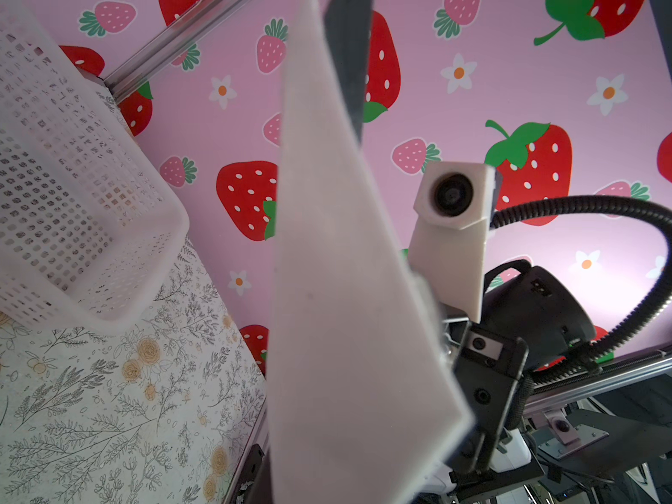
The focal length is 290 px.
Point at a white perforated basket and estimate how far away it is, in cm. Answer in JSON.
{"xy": [50, 219], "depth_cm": 36.9}
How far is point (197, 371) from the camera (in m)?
0.498
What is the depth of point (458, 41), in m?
0.531
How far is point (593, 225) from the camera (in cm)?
56.4
